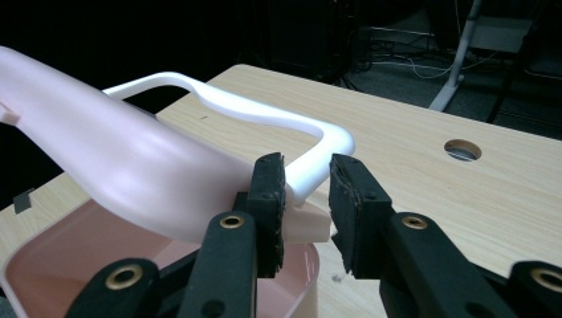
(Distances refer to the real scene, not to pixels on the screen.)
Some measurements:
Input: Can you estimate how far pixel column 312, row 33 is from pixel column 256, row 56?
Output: 350 mm
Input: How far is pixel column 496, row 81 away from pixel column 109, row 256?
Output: 2029 mm
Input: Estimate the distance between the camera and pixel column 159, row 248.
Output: 353 mm
